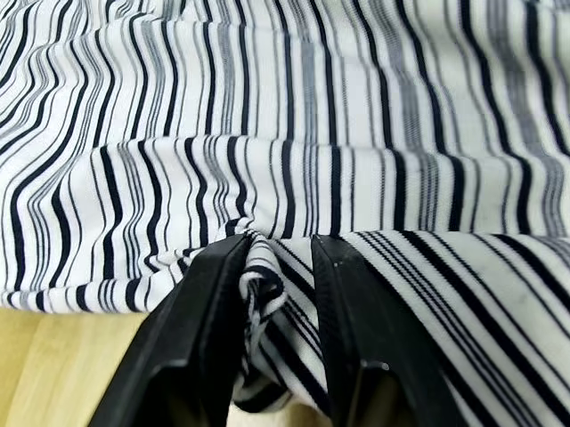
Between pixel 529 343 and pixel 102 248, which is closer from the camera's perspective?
pixel 529 343

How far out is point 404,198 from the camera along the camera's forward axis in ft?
0.321

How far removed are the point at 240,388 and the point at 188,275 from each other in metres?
0.037

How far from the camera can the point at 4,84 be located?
14.7 centimetres

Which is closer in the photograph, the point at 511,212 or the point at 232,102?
the point at 511,212

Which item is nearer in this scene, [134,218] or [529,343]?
[529,343]

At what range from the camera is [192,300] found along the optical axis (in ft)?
0.201

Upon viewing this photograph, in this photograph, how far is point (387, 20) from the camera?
0.386 ft

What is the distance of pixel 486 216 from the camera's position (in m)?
0.091

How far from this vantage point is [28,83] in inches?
5.72

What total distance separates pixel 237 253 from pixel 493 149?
102mm

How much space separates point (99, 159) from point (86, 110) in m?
0.041

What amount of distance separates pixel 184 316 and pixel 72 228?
8.6 cm

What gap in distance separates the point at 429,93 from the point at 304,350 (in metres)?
0.111

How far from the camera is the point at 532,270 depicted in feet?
0.256

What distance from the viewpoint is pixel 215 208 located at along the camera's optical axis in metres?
0.104

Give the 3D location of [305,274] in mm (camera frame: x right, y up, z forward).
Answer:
(6, -17, 96)

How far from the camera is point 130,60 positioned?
0.442 ft

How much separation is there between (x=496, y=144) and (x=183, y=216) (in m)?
0.122

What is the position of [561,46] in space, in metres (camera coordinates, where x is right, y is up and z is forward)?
(0.101, 0.066, 0.095)

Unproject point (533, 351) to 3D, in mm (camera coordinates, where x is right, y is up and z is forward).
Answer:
(68, -34, 73)
